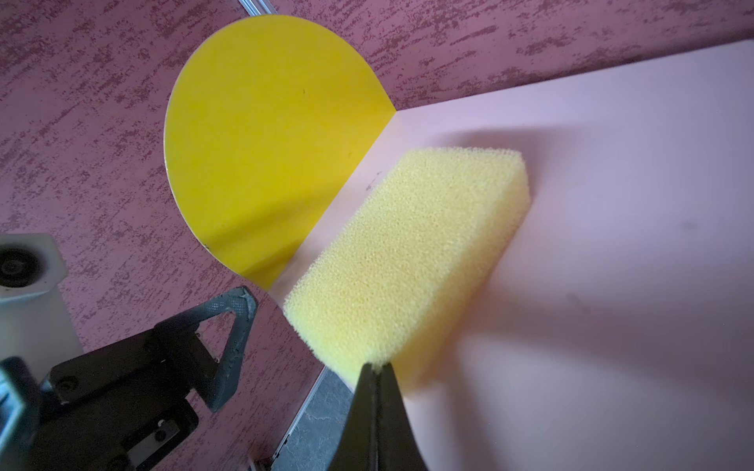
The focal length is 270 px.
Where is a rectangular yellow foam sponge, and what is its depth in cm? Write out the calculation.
Pixel: (375, 305)
Edges: (331, 369), (480, 148)
Apparent size = √((480 − 331)² + (369 − 148)²) = 267 px
Physical size ≈ 11.1 cm
Distance = focal length × physical size ÷ apparent size = 270 × 11.1 ÷ 267 = 11.2 cm
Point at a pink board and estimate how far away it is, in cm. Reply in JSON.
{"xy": [595, 370], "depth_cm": 8.1}
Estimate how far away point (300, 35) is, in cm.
19.9
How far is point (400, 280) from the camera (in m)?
0.107
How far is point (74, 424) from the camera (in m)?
0.128
